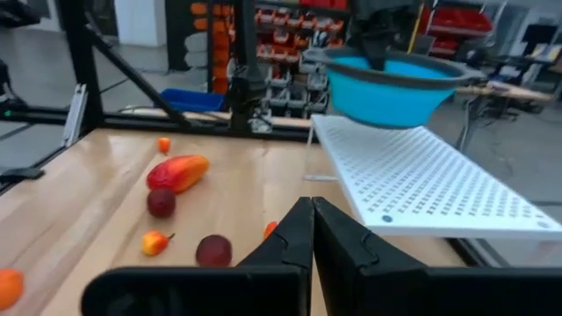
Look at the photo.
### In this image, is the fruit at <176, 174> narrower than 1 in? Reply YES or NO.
NO

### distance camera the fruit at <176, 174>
Close to 19.1 in.

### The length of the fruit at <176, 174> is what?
It comes to about 4.5 in.

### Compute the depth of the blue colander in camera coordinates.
The blue colander sits about 13.7 in away.

